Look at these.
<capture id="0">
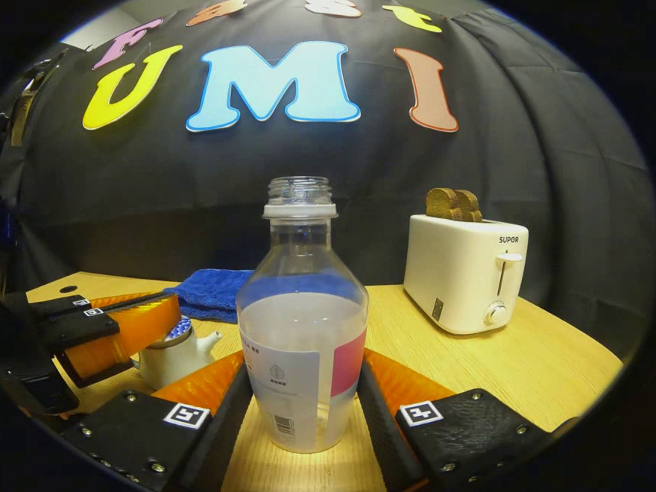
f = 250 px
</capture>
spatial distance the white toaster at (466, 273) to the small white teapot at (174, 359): 31.0 cm
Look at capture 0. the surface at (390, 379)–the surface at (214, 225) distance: 42.4 cm
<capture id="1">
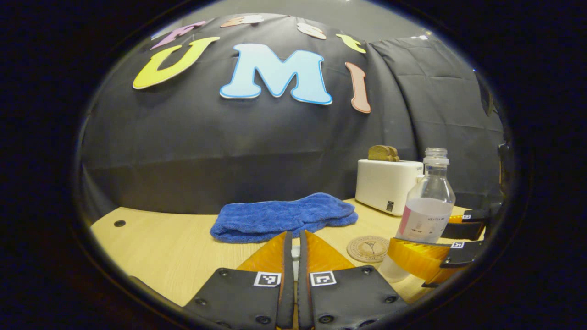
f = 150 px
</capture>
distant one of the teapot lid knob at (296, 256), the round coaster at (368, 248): The round coaster
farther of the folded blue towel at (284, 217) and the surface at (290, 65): The surface at (290, 65)
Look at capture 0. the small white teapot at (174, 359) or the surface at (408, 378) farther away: The small white teapot at (174, 359)
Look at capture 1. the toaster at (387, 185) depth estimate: 35.0 cm
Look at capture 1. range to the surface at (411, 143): 57.2 cm
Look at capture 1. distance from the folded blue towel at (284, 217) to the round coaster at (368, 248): 19.9 cm
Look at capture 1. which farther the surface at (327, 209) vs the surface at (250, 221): The surface at (327, 209)
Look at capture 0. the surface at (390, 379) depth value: 9.7 cm
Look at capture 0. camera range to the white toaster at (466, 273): 24.7 cm
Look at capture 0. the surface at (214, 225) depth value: 41.8 cm
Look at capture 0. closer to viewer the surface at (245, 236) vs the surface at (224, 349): The surface at (224, 349)
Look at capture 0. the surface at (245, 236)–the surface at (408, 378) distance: 39.9 cm
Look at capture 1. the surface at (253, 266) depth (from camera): 7.2 cm
